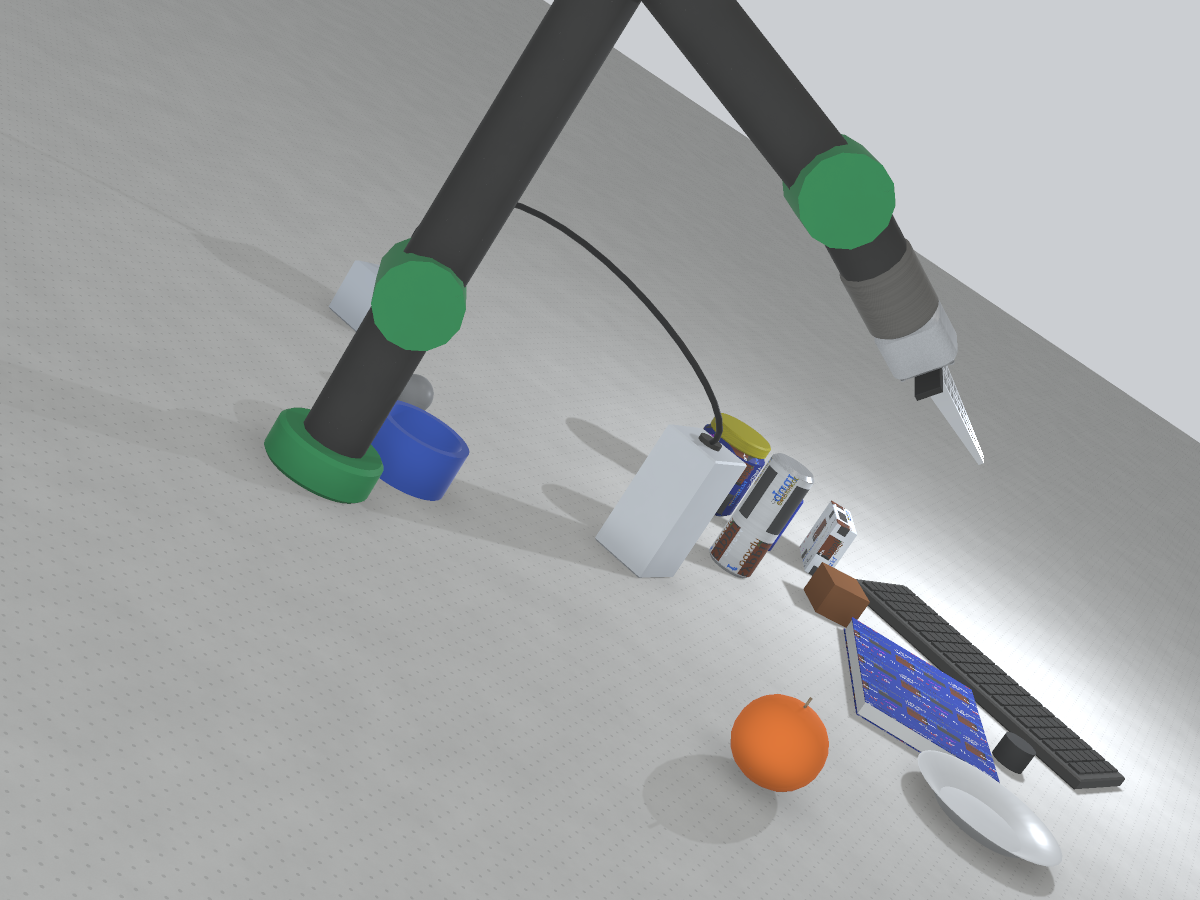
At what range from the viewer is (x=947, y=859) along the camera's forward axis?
159.4cm

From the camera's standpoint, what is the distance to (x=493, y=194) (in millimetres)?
1457

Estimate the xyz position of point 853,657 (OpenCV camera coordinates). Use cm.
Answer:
(26.6, 21.8, 191.8)

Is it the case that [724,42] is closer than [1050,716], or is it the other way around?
[724,42]

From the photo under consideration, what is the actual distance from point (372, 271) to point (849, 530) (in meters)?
0.620

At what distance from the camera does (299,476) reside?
4.953ft

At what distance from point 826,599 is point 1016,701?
26.6 cm

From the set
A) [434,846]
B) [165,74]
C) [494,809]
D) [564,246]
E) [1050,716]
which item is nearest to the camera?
[434,846]

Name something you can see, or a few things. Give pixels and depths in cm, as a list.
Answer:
- cylinder [1013, 752]: 190.2 cm

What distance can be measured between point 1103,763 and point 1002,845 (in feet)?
1.367

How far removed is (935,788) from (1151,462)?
332.8 cm

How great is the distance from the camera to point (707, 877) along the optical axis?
1309 millimetres

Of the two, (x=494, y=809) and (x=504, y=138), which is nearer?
(x=494, y=809)

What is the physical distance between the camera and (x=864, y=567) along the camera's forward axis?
2287mm

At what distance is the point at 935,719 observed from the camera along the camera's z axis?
1857 mm

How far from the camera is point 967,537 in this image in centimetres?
277.1

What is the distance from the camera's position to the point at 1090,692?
93.35 inches

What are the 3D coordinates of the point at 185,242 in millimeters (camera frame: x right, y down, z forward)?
(-433, -217, 1908)
